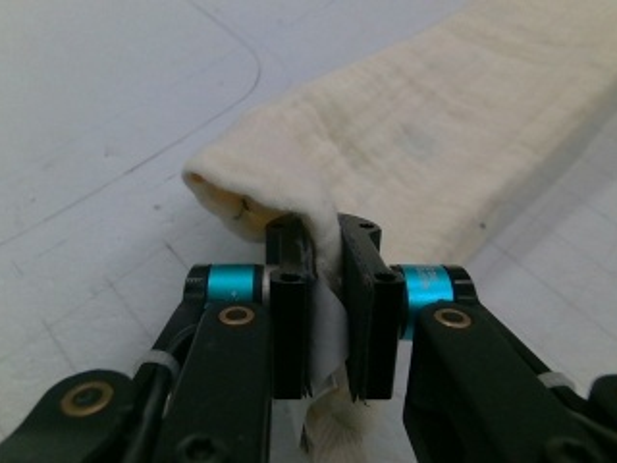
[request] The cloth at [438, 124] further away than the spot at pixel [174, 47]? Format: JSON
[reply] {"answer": false}
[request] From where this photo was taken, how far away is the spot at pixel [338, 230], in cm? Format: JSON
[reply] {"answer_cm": 10.0}
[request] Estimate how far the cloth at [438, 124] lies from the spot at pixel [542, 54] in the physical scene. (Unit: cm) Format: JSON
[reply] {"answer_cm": 6.1}
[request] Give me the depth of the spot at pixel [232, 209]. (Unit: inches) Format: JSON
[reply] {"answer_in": 4.2}
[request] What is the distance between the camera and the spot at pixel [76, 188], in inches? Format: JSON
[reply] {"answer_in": 5.2}
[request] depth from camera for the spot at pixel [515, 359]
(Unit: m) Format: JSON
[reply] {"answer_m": 0.065}
